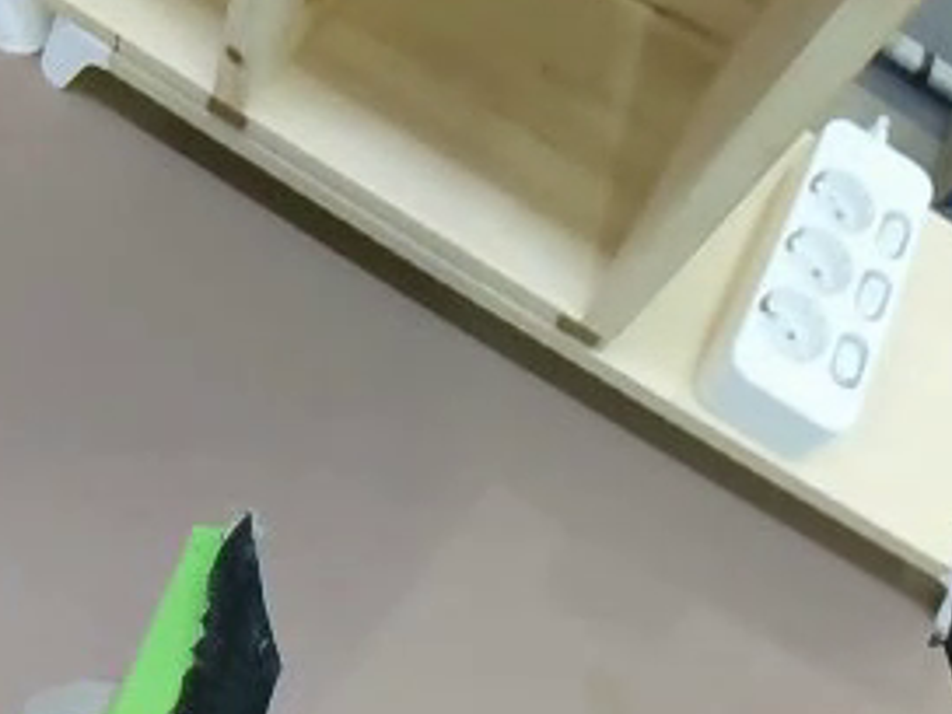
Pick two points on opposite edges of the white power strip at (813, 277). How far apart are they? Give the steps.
Physical size ≈ 7.2 cm
Edges: (767, 253), (894, 319)
Size in the image = √((894 − 767)² + (319 − 253)²) = 143 px
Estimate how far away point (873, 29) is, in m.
0.379
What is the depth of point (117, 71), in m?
0.626
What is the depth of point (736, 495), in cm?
63.3
